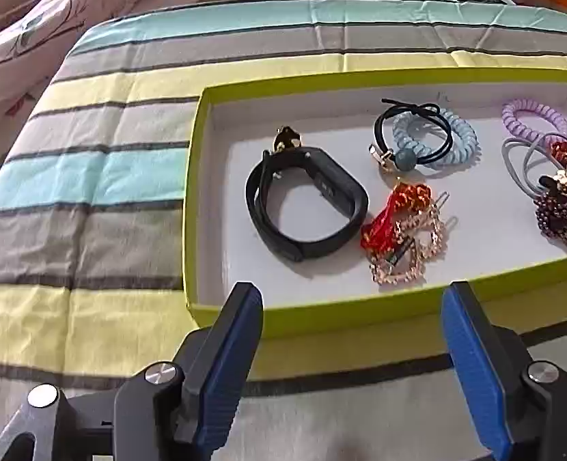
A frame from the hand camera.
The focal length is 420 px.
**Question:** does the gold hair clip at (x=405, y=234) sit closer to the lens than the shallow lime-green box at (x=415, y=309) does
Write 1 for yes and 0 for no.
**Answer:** 0

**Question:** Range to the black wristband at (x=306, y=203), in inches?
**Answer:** 8.8 in

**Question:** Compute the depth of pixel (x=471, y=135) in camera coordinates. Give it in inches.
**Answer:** 9.3 in

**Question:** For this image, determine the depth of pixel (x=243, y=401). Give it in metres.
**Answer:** 0.166 m

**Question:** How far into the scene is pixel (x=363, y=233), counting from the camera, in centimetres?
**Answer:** 20.0 cm

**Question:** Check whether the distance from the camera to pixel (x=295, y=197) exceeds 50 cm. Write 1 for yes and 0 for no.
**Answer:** 0

